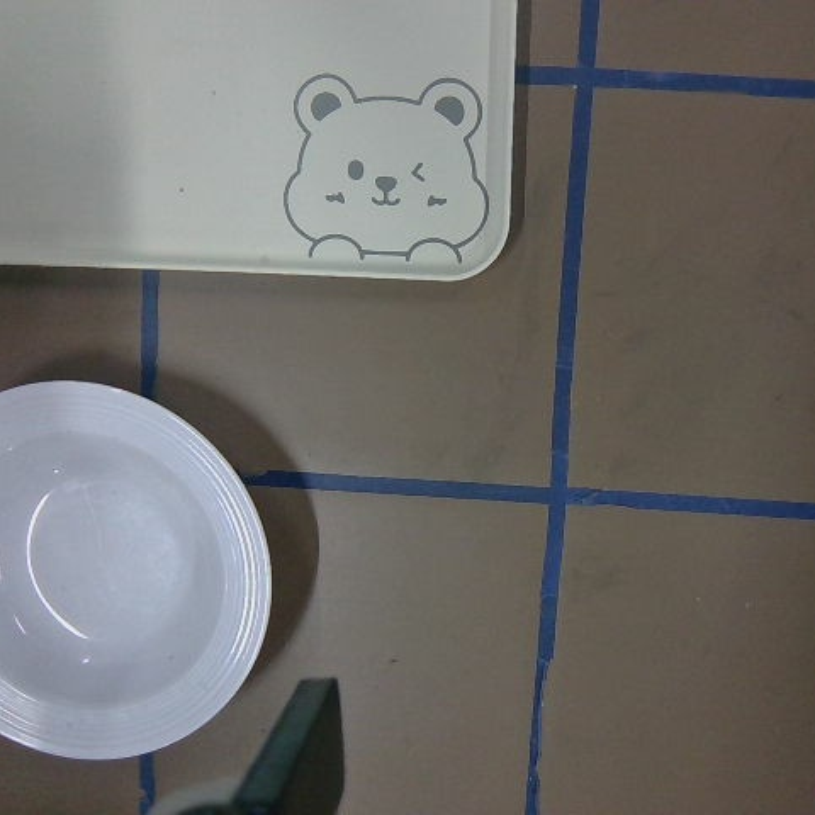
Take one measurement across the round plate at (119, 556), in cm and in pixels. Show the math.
True size: about 21.6 cm
Opposite edges: (120, 391), (120, 756)
Apparent size = 756 - 391 = 365 px
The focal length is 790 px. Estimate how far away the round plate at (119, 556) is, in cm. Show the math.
Distance = focal length * true size / apparent size = 790 * 21.6 / 365 = 46.8 cm
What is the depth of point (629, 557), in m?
0.47
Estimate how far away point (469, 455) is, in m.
0.47
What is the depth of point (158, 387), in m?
0.47
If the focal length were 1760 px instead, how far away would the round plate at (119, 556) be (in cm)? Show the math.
Distance = focal length * true size / apparent size = 1760 * 21.6 / 365 = 104.2 cm
